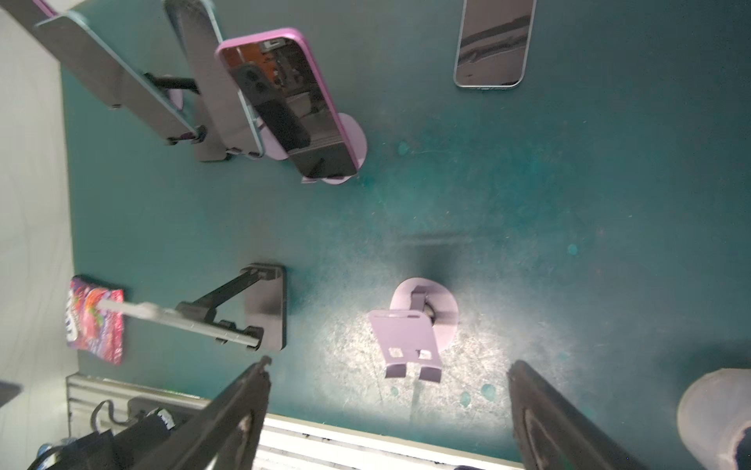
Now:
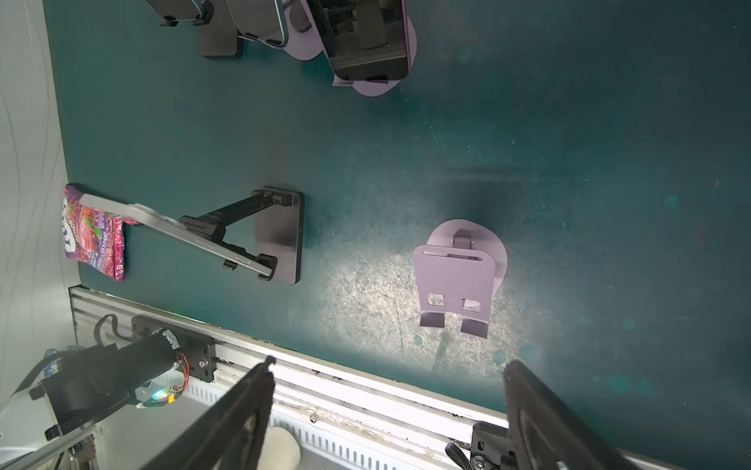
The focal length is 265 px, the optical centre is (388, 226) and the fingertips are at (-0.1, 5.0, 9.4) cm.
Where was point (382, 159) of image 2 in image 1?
[349, 233]
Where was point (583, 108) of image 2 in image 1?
[495, 183]
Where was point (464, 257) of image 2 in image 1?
[405, 316]
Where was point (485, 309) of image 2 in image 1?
[436, 357]
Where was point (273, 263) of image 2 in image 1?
[260, 333]
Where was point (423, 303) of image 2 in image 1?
[387, 357]
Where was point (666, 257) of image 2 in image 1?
[578, 294]
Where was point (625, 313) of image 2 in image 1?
[559, 346]
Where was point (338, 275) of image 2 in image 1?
[319, 337]
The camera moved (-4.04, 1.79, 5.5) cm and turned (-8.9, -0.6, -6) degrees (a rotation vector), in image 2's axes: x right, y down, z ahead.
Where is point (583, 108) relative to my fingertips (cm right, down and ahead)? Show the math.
Match in image 1: (495, 183)
Lens distortion: small
Without the rotation = (495, 183) rotated by (8.9, 0.6, 6) degrees = (508, 151)
Parallax in x = 508 − 583 = -75 px
Pixels from centre = 508 − 388 = 120 px
Depth = (focal length × move right − pixels from centre × move ahead) ÷ parallax = (265 × (-4.04) − 120 × 5.5) ÷ (-75) = (-1070.6 − 660) ÷ (-75) = -1730.6 ÷ (-75) = 23.1 cm
Right of the camera ≈ 17.0 cm
Down from the camera ≈ -9.7 cm
From the fingertips = (right, down, depth) − fingertips = (17.0, -9.7, 23.1) − (-0.1, 5.0, 9.4) = (17.1, -14.7, 13.7) cm
Between the fingers? no
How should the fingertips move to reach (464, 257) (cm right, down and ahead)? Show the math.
Match in image 1: (405, 316)
Lens distortion: small
Without the rotation = (405, 316) rotated by (8.9, 0.6, 6) degrees = (400, 274)
Parallax in x = 400 − 464 = -64 px
Pixels from centre = 400 − 388 = 12 px
Depth = (focal length × move right − pixels from centre × move ahead) ÷ parallax = (265 × (-4.04) − 12 × 5.5) ÷ (-64) = (-1070.6 − 66) ÷ (-64) = -1136.6 ÷ (-64) = 17.8 cm
Right of the camera ≈ 5.0 cm
Down from the camera ≈ 1.9 cm
From the fingertips = (right, down, depth) − fingertips = (5.0, 1.9, 17.8) − (-0.1, 5.0, 9.4) = (5.1, -3.1, 8.4) cm
Between the fingers? no
